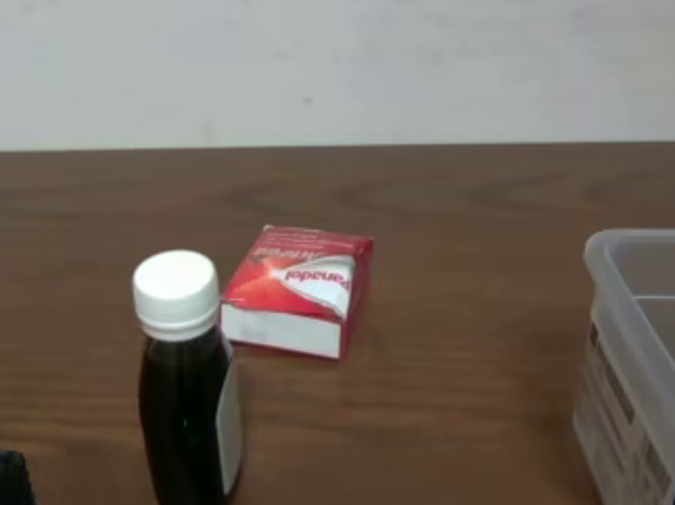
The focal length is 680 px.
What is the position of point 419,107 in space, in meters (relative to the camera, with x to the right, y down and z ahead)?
(0.073, -0.129, 0.603)

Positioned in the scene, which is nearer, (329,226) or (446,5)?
(329,226)

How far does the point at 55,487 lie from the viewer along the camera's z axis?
0.301 metres

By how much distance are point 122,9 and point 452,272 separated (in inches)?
13.30

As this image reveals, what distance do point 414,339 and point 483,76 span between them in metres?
0.298

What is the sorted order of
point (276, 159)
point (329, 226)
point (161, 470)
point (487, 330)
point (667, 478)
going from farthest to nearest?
1. point (276, 159)
2. point (329, 226)
3. point (487, 330)
4. point (161, 470)
5. point (667, 478)

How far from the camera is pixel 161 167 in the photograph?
0.577m

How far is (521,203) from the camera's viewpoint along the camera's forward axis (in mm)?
531

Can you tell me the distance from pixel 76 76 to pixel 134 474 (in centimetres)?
38.3

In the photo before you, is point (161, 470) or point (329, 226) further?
point (329, 226)

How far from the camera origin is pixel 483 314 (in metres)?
0.413

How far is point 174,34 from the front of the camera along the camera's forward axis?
0.556 metres

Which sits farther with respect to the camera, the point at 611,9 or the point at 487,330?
the point at 611,9

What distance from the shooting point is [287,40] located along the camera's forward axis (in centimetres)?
56.4

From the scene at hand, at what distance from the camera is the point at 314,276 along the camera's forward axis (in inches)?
14.82

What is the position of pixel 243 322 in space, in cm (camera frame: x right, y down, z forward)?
(-5.1, 3.8, 37.4)

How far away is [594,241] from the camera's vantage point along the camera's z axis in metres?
0.291

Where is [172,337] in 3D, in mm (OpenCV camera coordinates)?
(-59, 30, 243)

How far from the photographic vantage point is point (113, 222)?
0.500 metres

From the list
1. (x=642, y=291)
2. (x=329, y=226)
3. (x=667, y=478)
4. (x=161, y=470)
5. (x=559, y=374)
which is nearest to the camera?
(x=667, y=478)

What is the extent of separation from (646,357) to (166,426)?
17.3 cm

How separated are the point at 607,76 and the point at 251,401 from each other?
0.445 meters

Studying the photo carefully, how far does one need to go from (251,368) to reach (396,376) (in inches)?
3.05
